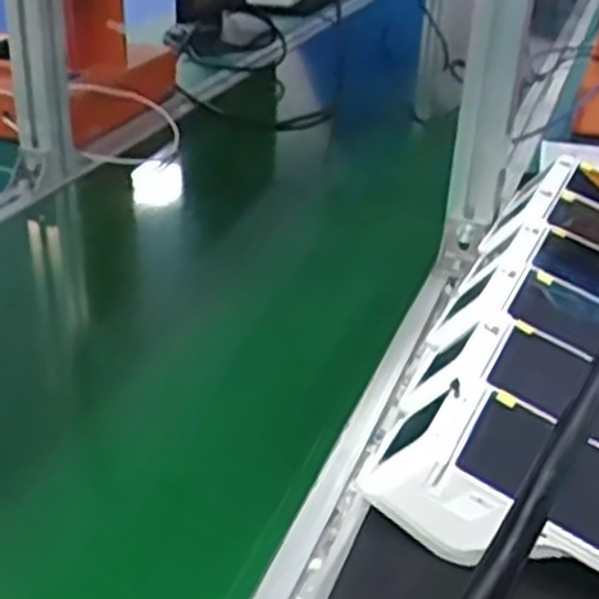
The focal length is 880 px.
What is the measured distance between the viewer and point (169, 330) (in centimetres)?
143.7

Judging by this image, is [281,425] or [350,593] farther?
[281,425]

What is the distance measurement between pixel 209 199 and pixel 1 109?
37.7cm

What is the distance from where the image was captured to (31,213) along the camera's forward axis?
91.6 centimetres

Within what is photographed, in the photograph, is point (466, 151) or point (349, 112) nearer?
point (466, 151)

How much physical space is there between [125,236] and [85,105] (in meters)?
0.30

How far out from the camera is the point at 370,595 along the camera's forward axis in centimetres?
42.5

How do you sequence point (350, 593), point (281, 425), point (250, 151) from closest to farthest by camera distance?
point (350, 593) → point (250, 151) → point (281, 425)

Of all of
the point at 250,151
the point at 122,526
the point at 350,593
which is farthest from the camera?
the point at 122,526

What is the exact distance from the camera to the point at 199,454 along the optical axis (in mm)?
1608

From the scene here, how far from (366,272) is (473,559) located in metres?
0.96

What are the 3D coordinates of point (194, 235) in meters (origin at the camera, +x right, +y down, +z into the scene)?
(-0.161, -0.097, 1.344)

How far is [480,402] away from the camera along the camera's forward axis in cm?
46.8

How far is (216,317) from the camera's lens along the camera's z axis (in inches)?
56.55

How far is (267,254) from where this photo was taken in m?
1.38

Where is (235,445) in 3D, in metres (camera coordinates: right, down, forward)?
(-0.118, 0.268, 1.603)

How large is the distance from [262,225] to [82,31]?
0.40 m

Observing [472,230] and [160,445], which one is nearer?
[472,230]

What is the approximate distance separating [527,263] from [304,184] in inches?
28.64

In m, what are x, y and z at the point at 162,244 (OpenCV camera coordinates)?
(-0.209, -0.084, 1.336)

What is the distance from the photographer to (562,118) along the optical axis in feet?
3.43

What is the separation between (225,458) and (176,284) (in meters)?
0.41

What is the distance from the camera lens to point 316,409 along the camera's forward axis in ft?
5.05
